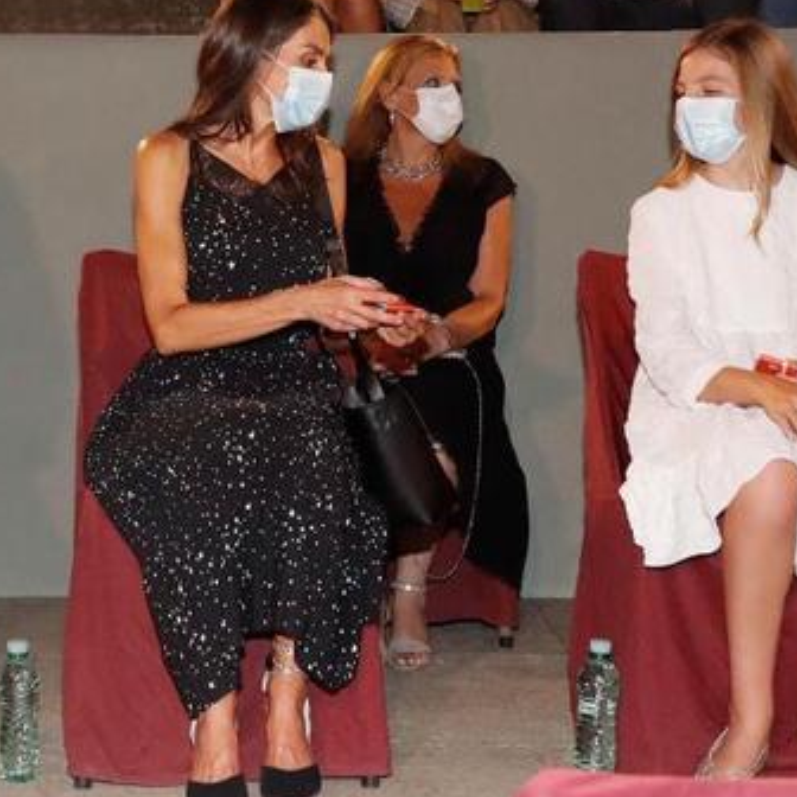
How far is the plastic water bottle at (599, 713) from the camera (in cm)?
425.0
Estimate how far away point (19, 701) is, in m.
4.14
